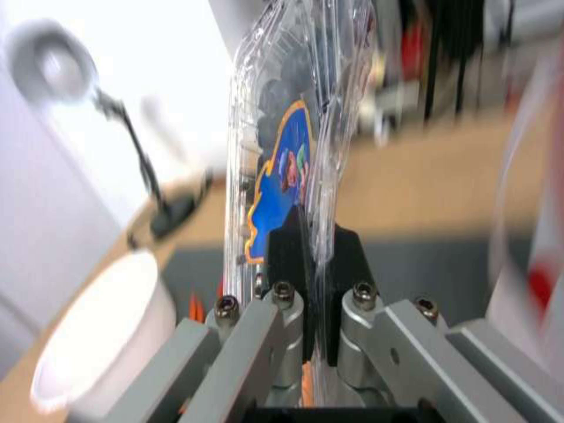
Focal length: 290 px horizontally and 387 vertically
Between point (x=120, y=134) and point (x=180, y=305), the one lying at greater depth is point (x=120, y=134).
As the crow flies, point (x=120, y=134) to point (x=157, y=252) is 410 mm.
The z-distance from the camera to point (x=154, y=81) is 803 mm.
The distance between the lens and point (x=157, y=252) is 785 mm.
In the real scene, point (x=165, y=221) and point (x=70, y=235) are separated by 643 mm, point to point.
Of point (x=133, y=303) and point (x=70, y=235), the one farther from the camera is point (x=70, y=235).
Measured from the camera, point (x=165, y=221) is 835 mm away.
